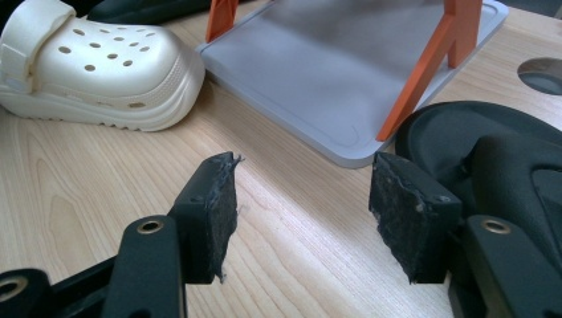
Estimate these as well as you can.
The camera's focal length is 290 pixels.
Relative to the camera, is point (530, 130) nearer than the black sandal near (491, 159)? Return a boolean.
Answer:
false
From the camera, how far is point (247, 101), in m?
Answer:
0.282m
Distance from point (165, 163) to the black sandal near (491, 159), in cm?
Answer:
23.9cm
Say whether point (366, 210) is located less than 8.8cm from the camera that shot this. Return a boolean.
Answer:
false
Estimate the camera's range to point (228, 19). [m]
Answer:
0.338m
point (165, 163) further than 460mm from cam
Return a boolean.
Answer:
false
